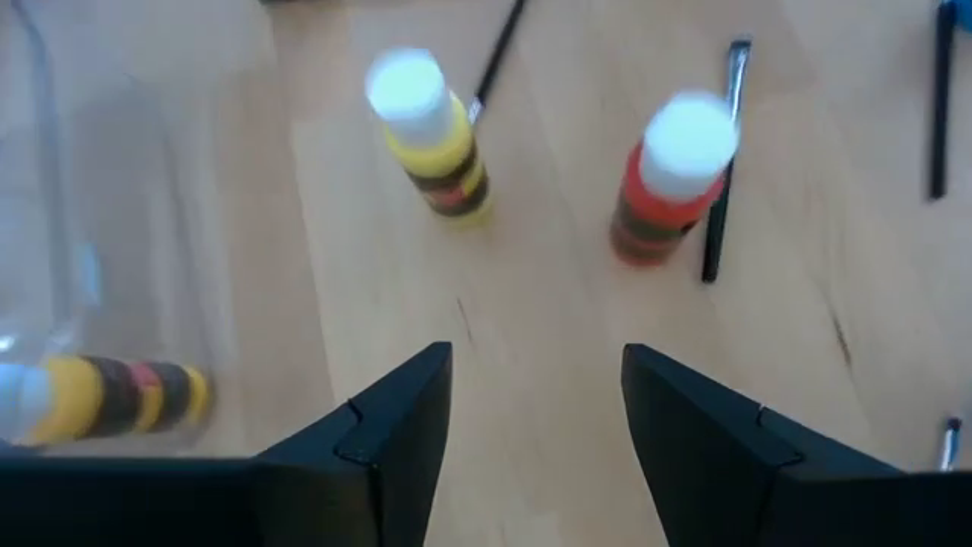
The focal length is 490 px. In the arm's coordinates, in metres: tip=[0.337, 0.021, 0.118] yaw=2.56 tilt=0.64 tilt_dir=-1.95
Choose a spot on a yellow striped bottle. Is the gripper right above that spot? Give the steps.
Yellow striped bottle: pixel (433, 145)
Where the gripper would land: (554, 391)
Gap right in the image ≈ -0.038 m
Gap up in the image ≈ 0.084 m
Image right, in the arm's axes = (cos(yaw), sin(yaw)) = (cos(2.56), sin(2.56)) = (-0.836, 0.549)
Image up, in the arm's axes = (-sin(yaw), cos(yaw)) = (-0.549, -0.836)
Move = gap right * image right + gap up * image up = -0.038 * (-0.836, 0.549) + 0.084 * (-0.549, -0.836) = (-0.014, -0.091) m
Goal = tip + move = (0.337, 0.021) + (-0.014, -0.091) = (0.323, -0.070) m
Distance to move = sqrt((-0.014)^2 + (-0.091)^2) = 0.092 m
Lined up (within 0.02 m)? 0.092 >= 0.02, so no
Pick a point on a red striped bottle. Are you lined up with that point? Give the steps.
Red striped bottle: pixel (667, 181)
Where the gripper would land: (554, 391)
Gap right in the image ≈ 0.039 m
Gap up in the image ≈ 0.058 m
Image right, in the arm's axes = (cos(yaw), sin(yaw)) = (cos(2.56), sin(2.56)) = (-0.836, 0.549)
Image up, in the arm's axes = (-sin(yaw), cos(yaw)) = (-0.549, -0.836)
Move = gap right * image right + gap up * image up = 0.039 * (-0.836, 0.549) + 0.058 * (-0.549, -0.836) = (-0.064, -0.027) m
Goal = tip + move = (0.337, 0.021) + (-0.064, -0.027) = (0.273, -0.006) m
Distance to move = sqrt((-0.064)^2 + (-0.027)^2) = 0.069 m
Lined up (within 0.02 m)? 0.069 >= 0.02, so no
